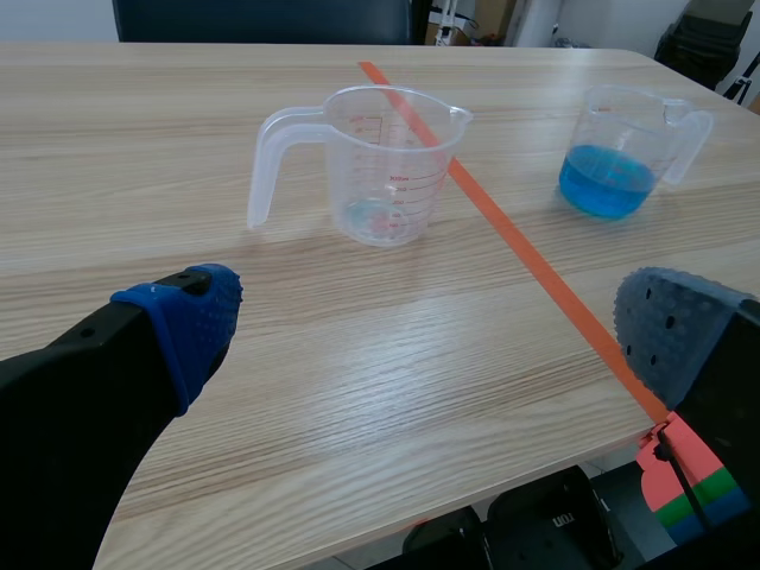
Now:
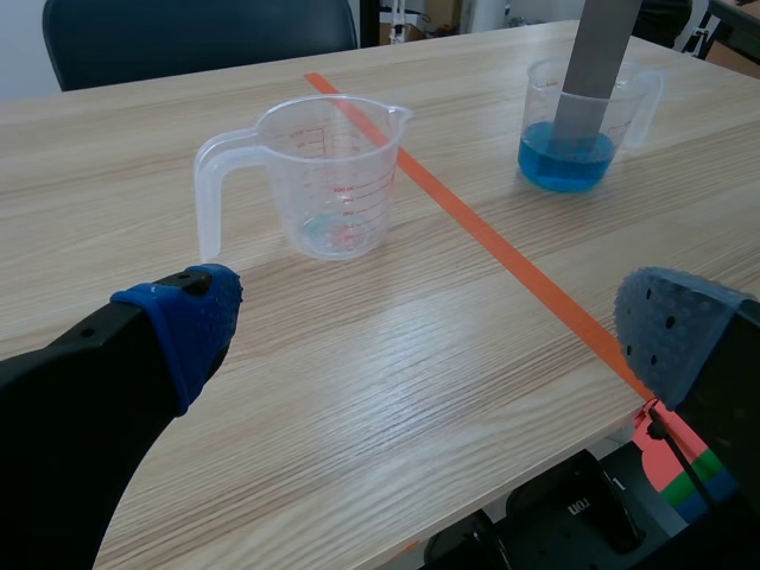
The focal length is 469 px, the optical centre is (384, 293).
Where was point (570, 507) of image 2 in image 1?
[555, 519]
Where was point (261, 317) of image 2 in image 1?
[300, 288]
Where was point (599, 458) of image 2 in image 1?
[590, 477]
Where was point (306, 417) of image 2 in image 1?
[335, 388]
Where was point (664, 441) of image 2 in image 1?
[668, 463]
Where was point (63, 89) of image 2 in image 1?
[121, 39]
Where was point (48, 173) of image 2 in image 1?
[105, 119]
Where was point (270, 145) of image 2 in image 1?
[333, 125]
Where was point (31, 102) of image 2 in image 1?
[93, 48]
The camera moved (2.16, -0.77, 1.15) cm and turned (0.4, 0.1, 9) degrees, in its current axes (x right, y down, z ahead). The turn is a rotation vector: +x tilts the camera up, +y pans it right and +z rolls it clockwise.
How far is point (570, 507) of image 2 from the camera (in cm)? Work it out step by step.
In image 1: (555, 519)
Lens distortion: small
Without the rotation = (555, 519) rotated by (-0.4, -0.1, -9) degrees = (588, 493)
Disparity in x = 588 − 570 = 18 px
Pixels from centre = 588 − 384 = 204 px
Depth = (focal length × move right − pixels from centre × move ahead) ÷ disparity = (469 × 2.16 − 204 × 1.15) ÷ 18 = (1013.04 − 234.6) ÷ 18 = 778.44 ÷ 18 = 43.2 cm
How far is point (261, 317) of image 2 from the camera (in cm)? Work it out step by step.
In image 1: (300, 288)
Lens distortion: small
Without the rotation = (300, 288) rotated by (-0.4, -0.1, -9) degrees = (300, 305)
Disparity in x = 300 − 261 = 39 px
Pixels from centre = 300 − 384 = -84 px
Depth = (focal length × move right − pixels from centre × move ahead) ÷ disparity = (469 × 2.16 − (-84) × 1.15) ÷ 39 = (1013.04 − (-96.6)) ÷ 39 = 1109.64 ÷ 39 = 28.5 cm
